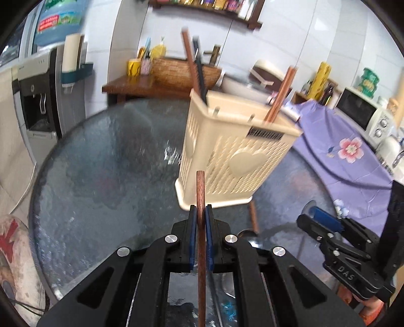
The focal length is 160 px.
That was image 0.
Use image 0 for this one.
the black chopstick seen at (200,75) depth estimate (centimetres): 14.9
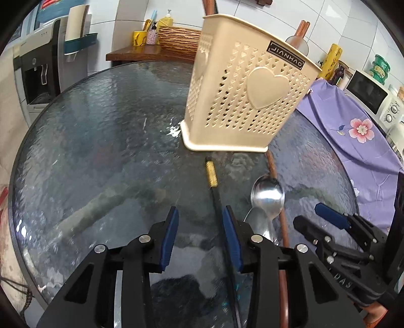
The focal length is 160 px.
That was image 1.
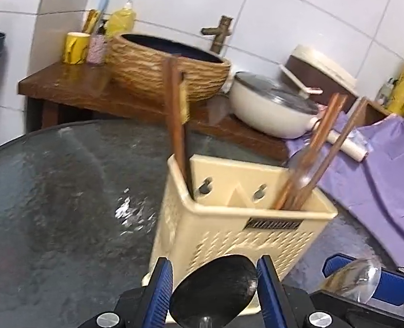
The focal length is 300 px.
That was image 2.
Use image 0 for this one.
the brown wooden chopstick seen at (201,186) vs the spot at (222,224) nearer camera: spot at (222,224)
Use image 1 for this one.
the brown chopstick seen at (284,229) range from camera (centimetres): 14.8
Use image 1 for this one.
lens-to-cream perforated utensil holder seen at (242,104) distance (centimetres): 15.1
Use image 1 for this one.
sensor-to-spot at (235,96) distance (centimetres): 14.1
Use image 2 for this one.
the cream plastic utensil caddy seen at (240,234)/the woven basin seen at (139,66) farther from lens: woven basin
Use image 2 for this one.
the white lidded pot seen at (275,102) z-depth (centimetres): 78.4
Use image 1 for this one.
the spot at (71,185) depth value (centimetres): 12.0
